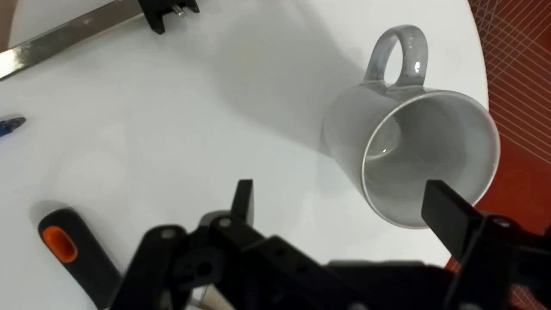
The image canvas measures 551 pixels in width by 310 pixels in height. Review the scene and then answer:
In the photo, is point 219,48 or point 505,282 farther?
point 219,48

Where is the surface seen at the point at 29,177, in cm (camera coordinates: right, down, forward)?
(-23.1, 2.0, 29.3)

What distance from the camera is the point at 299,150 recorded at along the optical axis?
318mm

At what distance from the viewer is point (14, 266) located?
12.52 inches

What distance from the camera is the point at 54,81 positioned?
271 mm

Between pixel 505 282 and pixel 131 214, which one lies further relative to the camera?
pixel 131 214

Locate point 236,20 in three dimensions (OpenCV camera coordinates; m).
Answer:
(-0.036, -0.118, 0.275)

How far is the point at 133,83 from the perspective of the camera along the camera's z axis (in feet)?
0.917

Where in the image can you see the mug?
[351, 129]

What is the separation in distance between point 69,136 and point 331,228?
0.275 meters

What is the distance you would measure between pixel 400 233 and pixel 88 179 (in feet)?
1.097

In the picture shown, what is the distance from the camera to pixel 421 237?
0.371 metres

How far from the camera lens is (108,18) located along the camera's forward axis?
9.89 inches

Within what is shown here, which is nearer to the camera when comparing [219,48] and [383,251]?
[219,48]

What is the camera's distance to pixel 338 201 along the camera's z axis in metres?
0.341

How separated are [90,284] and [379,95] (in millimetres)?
302

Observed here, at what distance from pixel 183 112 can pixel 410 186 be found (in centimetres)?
21.3

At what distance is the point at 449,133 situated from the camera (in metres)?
0.247
